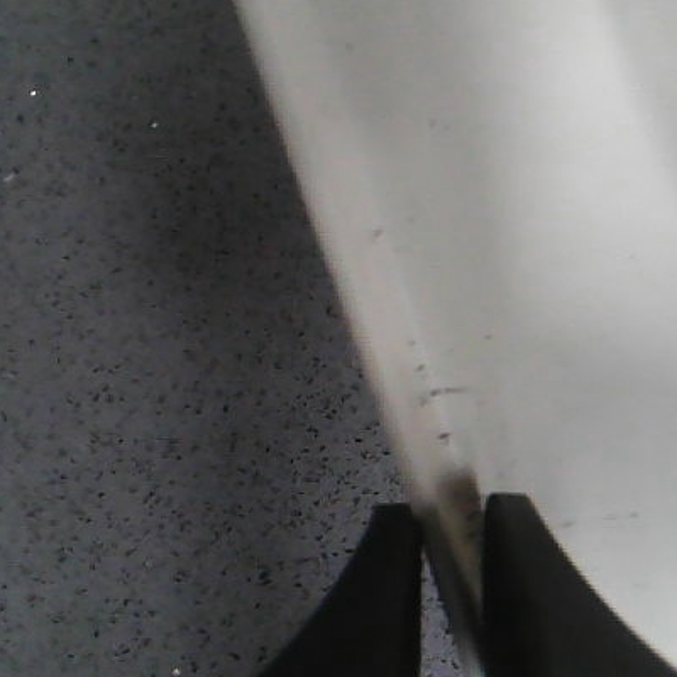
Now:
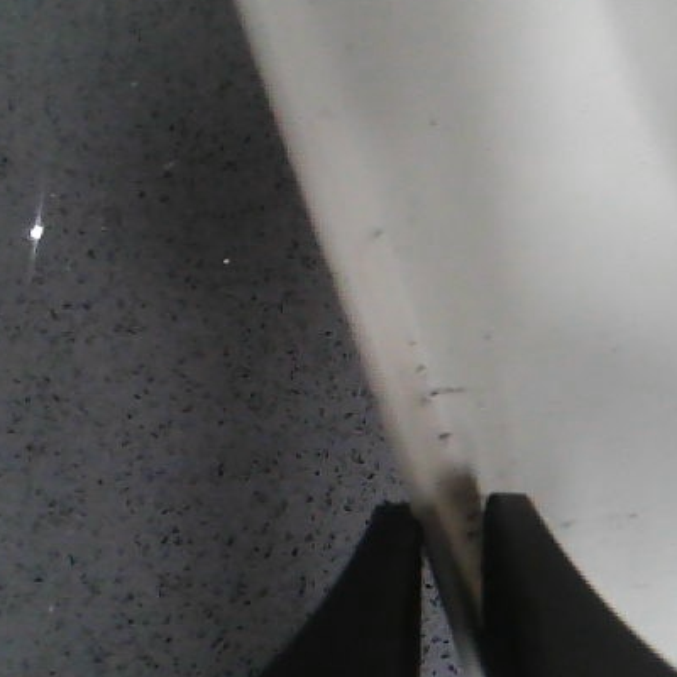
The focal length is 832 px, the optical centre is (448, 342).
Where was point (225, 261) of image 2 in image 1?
[154, 125]
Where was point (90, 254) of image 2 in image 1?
[20, 120]
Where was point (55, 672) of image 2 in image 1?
out of view
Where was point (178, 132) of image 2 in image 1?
[107, 0]
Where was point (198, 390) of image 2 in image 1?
[128, 252]
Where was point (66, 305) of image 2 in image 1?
out of view
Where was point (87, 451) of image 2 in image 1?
[18, 312]
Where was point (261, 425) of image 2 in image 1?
[190, 286]
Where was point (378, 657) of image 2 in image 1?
on the gripper
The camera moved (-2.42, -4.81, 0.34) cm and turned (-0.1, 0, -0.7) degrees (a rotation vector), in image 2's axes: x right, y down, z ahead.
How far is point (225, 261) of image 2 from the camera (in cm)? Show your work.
Match in image 1: (154, 125)
Lens distortion: small
Without the rotation = (154, 125) rotated by (0.1, 0, 0.7) degrees = (157, 120)
Disparity in y = 120 - 261 = -141 px
Pixels from centre = 120 - 342 = -222 px
Depth = (focal length · move down - pixels from centre · move ahead) / disparity = (832 · (-4.81) - (-222) · 0.34) / (-141) = (-4001.92 - (-75.48)) / (-141) = -3926.44 / (-141) = 27.8 cm
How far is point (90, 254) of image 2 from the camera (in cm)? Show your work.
Match in image 1: (20, 120)
Lens distortion: small
Without the rotation = (20, 120) rotated by (0.1, 0, 0.7) degrees = (23, 113)
Disparity in y = 113 - 254 = -141 px
Pixels from centre = 113 - 342 = -229 px
Depth = (focal length · move down - pixels from centre · move ahead) / disparity = (832 · (-4.81) - (-229) · 0.34) / (-141) = (-4001.92 - (-77.86)) / (-141) = -3924.06 / (-141) = 27.8 cm
